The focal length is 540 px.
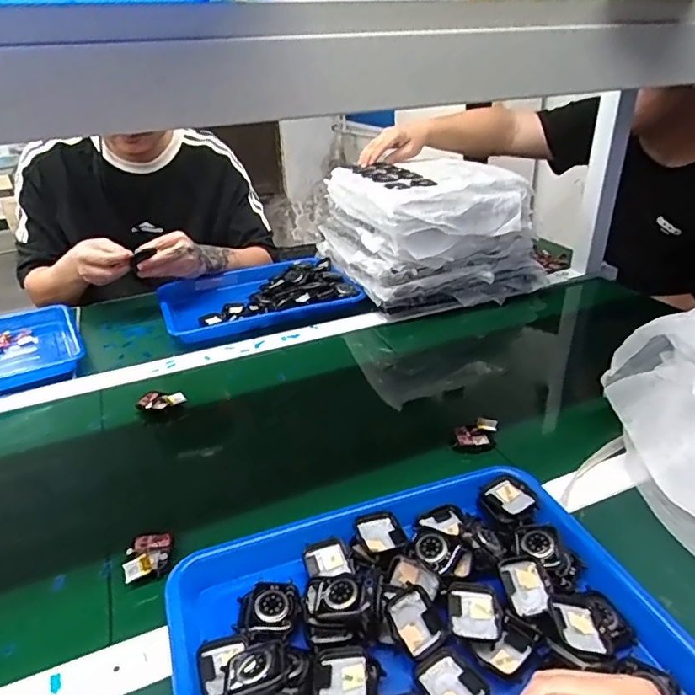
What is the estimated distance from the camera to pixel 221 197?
1097 millimetres

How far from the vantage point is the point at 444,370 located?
3.000 feet

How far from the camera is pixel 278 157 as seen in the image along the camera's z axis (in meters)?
2.59

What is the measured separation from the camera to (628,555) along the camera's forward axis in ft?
1.51

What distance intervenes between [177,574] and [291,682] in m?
0.12

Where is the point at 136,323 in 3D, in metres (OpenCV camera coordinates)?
(-0.345, -0.039, 0.874)

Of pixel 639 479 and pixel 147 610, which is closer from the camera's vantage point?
pixel 147 610

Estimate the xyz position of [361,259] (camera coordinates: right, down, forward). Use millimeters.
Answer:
(23, -143, 870)

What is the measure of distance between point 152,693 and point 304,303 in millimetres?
568

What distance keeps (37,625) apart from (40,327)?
0.57 m

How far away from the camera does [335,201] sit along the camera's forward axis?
996 mm

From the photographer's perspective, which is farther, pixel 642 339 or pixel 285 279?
pixel 285 279

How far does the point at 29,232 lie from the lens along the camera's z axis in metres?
1.00

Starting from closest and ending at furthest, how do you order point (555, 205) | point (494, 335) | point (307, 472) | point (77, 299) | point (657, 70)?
point (657, 70)
point (494, 335)
point (77, 299)
point (555, 205)
point (307, 472)

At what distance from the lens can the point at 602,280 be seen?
85.4 centimetres

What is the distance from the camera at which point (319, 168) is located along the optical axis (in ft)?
8.46

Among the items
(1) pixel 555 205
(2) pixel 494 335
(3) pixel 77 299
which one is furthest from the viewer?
(1) pixel 555 205

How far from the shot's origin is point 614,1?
1.181ft

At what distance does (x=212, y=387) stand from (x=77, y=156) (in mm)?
540

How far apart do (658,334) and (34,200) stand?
40.66 inches

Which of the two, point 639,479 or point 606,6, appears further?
point 639,479

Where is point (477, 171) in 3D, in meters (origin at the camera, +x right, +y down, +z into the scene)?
(0.205, -0.279, 0.848)

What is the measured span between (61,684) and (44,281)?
77.0 centimetres
